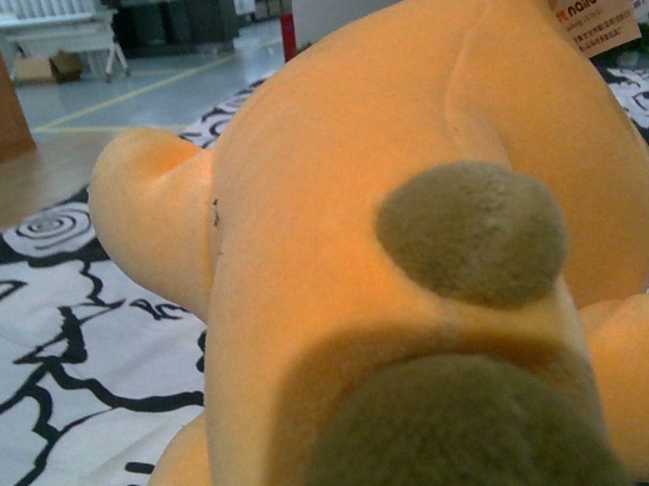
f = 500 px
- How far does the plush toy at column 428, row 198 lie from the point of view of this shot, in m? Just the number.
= 0.074
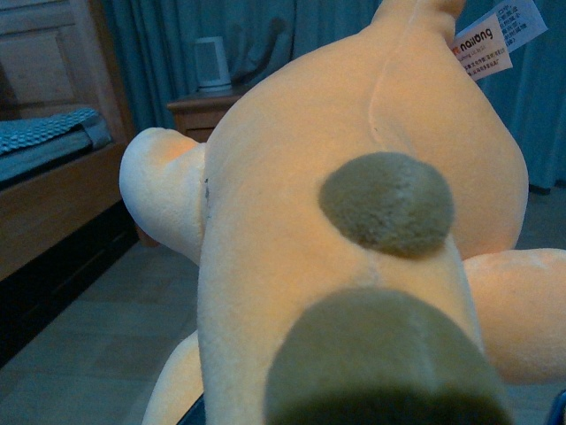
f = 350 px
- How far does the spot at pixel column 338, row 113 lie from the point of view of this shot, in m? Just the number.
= 0.086
